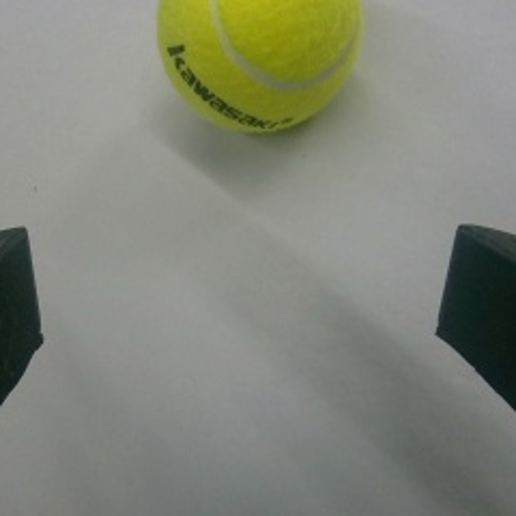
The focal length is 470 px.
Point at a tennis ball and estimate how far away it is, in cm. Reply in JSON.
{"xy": [259, 54], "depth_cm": 12.9}
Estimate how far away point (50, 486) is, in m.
0.144
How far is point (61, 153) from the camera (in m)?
0.200
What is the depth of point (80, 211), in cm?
18.4
